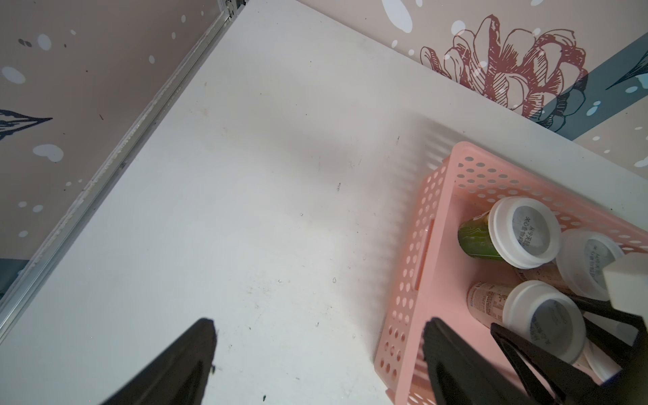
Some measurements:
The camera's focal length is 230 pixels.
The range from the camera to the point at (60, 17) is 8.4 inches.
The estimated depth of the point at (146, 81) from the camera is 12.8 inches.
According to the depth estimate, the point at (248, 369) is 9.3 inches from the camera.
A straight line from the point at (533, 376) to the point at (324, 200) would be 9.2 inches long.
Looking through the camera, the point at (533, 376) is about 6.6 inches away.
